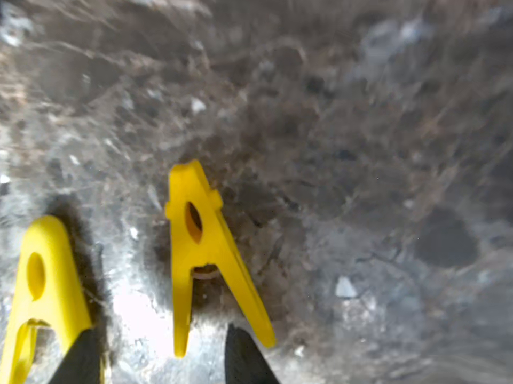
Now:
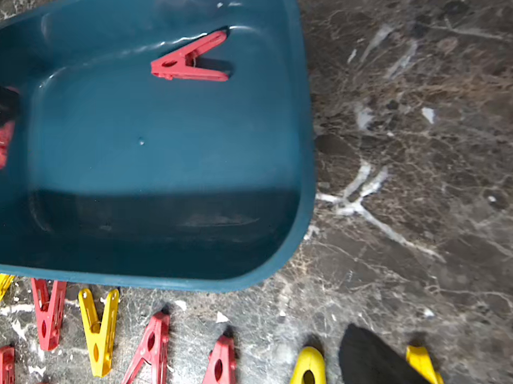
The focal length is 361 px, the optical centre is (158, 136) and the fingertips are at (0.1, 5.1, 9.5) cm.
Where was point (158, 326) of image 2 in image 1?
out of view
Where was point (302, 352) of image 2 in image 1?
[30, 229]
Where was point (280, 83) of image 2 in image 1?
out of view
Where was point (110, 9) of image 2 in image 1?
out of view
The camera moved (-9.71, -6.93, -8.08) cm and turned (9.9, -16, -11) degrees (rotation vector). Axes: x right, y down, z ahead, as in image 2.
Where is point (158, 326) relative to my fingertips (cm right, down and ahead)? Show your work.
Same point in image 1: out of view, so can't triangulate
Depth ≈ 24.0 cm
Right of the camera ≈ 0.0 cm
Down from the camera ≈ 11.7 cm
Offset = (right, down, depth) - fingertips = (0.0, 11.7, 24.0) - (0.1, 5.1, 9.5) = (-0.1, 6.6, 14.5) cm
Between the fingers? no
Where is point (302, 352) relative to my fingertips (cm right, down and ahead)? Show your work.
Same point in image 1: (30, 229)
Lens distortion: small
Corrected for the turn = (30, 229) rotated by (-9.9, 16, 11) degrees = (111, 274)
Parallax in x = 111 - 302 = -191 px
Pixels from centre = 111 - 158 = -47 px
Depth = (focal length * move right - pixels from centre * move ahead) / parallax = (361 * (-9.71) - (-47) * (-8.08)) / (-191) = (-3505.31 - 379.76) / (-191) = -3885.07 / (-191) = 20.3 cm
Right of the camera ≈ 8.2 cm
Down from the camera ≈ 11.3 cm
Offset = (right, down, depth) - fingertips = (8.2, 11.3, 20.3) - (0.1, 5.1, 9.5) = (8.1, 6.2, 10.8) cm
Between the fingers? no
